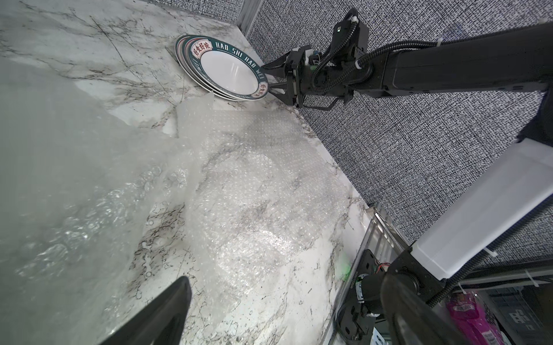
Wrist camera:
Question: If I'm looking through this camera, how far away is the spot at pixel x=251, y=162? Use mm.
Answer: 373 millimeters, roughly.

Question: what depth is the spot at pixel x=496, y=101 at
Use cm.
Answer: About 40.7 centimeters.

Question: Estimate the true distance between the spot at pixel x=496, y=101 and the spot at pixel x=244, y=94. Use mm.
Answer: Close to 543 millimeters.

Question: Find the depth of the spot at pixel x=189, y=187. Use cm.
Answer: I'd say 28.0 centimeters.

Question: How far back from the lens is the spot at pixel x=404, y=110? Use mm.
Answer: Somewhere near 498 millimeters.

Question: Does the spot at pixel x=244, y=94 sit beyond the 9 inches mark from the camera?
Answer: Yes

